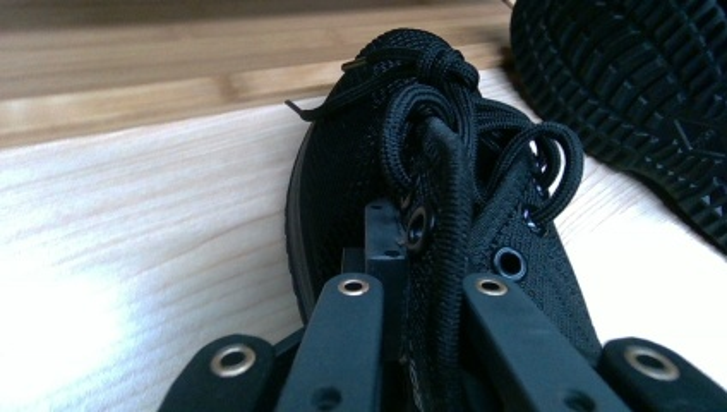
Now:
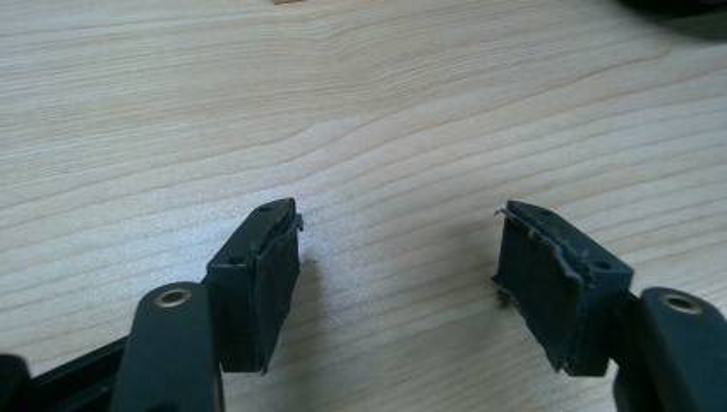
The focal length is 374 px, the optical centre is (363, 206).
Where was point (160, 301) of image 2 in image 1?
on the gripper
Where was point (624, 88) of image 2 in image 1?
[243, 248]
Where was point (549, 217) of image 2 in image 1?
on the gripper
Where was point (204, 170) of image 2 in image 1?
out of view
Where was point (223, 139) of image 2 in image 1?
out of view
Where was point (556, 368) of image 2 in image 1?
on the gripper
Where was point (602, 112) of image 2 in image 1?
[214, 278]
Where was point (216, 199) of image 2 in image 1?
out of view
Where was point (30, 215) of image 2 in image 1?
out of view
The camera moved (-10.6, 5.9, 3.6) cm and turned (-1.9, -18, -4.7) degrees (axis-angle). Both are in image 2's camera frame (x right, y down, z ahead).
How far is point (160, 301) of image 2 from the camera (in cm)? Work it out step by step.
Same point in image 1: it moves with the camera, so can't triangulate
Depth by eye ~ 6.4 cm
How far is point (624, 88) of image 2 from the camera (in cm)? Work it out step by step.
Same point in image 1: (243, 248)
Lens distortion: small
Corrected for the turn = (243, 248) rotated by (1.9, 18, 4.7) degrees = (362, 229)
Shift in x = 362 - 624 = -262 px
Pixels from centre = 362 - 363 = -1 px
Depth = (focal length * move right - pixels from centre * move ahead) / shift = (374 * (-10.6) - (-1) * 3.6) / (-262) = (-3964.4 - (-3.6)) / (-262) = -3960.8 / (-262) = 15.1 cm
